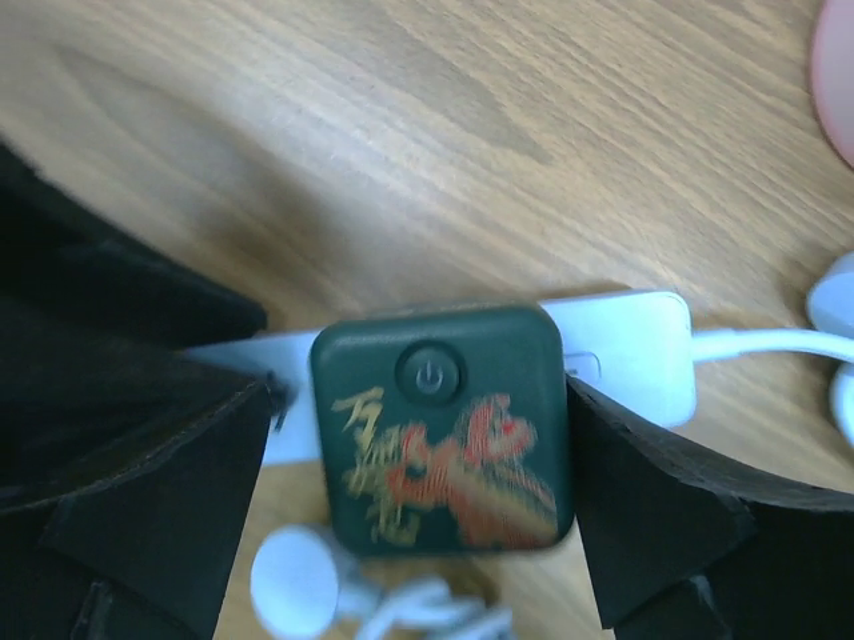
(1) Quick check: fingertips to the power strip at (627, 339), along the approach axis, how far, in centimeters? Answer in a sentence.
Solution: Projected onto the approach axis, the distance from the fingertips to the power strip at (627, 339) comes to 2.6 cm.
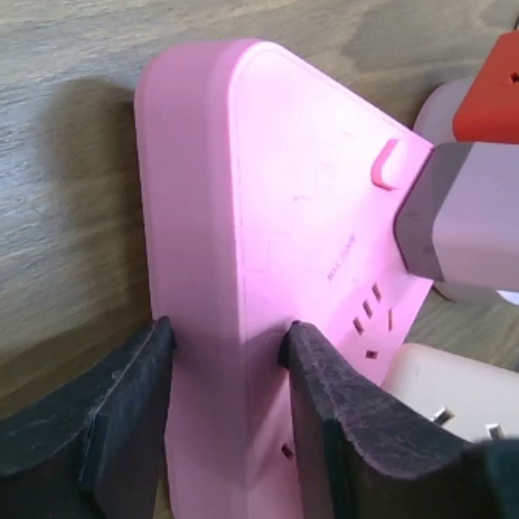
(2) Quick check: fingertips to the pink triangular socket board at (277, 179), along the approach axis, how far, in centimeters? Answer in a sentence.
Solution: Projected onto the approach axis, the distance from the fingertips to the pink triangular socket board at (277, 179) comes to 1.9 cm.
